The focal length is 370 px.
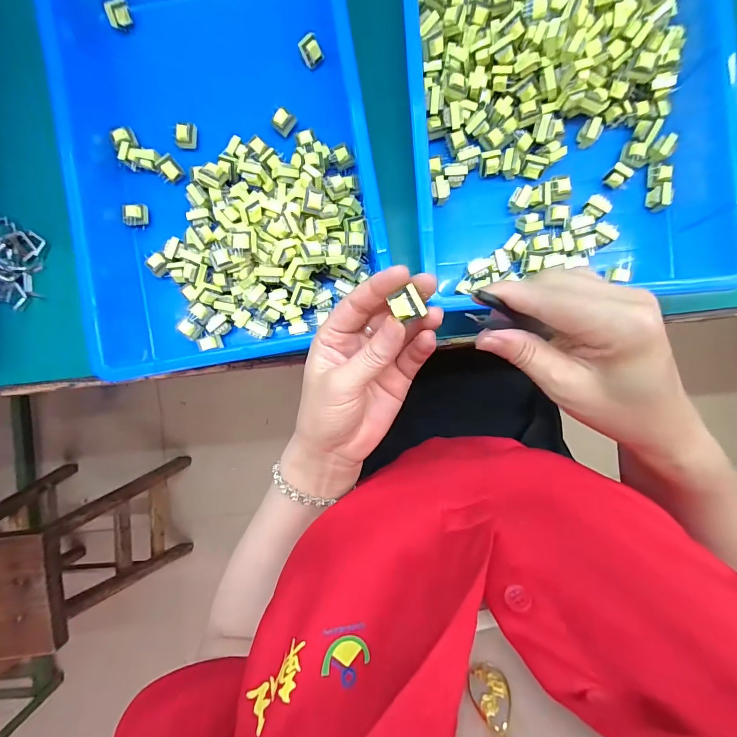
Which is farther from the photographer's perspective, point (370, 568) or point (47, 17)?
point (47, 17)

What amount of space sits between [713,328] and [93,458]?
1768mm

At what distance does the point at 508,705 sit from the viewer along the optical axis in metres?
0.141

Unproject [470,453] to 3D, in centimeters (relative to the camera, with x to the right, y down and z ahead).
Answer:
(7.7, 6.4, 28.3)

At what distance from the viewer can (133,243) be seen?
34.9cm

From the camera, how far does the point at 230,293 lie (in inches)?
13.37

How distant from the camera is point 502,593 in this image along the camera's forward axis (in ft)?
0.565

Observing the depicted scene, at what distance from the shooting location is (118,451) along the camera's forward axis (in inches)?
46.12

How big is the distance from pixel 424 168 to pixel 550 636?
299mm

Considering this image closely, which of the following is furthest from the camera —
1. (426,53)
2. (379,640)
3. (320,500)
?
(426,53)

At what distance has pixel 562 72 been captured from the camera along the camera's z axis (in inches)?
12.02

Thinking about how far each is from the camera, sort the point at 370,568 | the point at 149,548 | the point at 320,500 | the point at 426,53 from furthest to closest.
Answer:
the point at 149,548, the point at 426,53, the point at 320,500, the point at 370,568

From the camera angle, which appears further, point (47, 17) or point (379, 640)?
point (47, 17)

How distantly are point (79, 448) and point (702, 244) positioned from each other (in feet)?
4.648

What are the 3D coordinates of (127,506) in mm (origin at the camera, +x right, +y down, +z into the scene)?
(-564, 322, 876)

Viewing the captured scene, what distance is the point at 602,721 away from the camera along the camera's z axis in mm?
125

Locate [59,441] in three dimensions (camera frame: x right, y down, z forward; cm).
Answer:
(-89.2, 21.0, 107.9)

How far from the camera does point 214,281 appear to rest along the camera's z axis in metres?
0.337

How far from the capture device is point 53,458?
107.6 cm

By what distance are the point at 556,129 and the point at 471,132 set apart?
0.072m

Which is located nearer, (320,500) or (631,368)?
(631,368)

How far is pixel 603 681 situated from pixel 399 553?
0.312ft

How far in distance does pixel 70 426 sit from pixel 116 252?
1026 millimetres
